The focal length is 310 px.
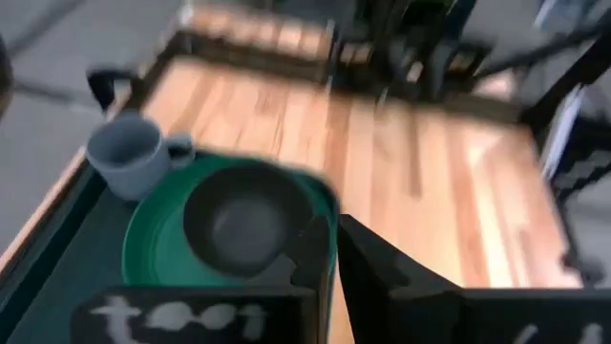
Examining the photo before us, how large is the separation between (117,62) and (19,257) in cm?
167.0

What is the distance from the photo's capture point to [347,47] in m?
0.383

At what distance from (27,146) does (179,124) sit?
1353 millimetres

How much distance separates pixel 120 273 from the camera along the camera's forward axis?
0.367 m

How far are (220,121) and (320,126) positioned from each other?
0.545 ft

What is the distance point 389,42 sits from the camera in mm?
359

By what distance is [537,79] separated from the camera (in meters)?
0.635

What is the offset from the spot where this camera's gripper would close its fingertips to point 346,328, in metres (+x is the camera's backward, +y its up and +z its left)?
(-0.262, -0.166, -0.036)

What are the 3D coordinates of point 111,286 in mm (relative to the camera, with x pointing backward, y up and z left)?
(-359, -130, 231)

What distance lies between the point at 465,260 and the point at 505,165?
21.0 centimetres

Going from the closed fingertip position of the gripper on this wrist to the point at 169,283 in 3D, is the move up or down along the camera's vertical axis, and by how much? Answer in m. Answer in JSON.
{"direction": "down", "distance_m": 0.108}

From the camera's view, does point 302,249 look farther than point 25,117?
No

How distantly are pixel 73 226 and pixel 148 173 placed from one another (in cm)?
12.0

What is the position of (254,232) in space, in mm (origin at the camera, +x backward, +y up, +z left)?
(-378, -70, 65)

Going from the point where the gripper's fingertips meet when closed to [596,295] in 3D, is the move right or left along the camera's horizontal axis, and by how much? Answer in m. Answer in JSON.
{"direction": "right", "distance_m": 0.024}

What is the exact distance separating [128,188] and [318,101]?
33.3 cm

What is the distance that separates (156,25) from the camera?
187.6 cm

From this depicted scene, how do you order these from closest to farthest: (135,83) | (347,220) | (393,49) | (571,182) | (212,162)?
(347,220) < (393,49) < (212,162) < (135,83) < (571,182)

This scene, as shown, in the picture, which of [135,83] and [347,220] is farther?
[135,83]

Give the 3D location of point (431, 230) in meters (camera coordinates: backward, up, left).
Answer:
(-0.453, -0.081, -0.182)

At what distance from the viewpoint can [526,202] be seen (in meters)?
0.503

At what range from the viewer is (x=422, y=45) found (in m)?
0.372

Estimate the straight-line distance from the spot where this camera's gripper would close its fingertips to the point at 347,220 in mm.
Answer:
11

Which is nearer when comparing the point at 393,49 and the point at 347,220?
the point at 347,220

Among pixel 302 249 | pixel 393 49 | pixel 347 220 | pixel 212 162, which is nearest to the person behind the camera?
pixel 302 249

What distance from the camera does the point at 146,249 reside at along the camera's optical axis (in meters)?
0.365

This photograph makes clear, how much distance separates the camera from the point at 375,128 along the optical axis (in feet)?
1.775
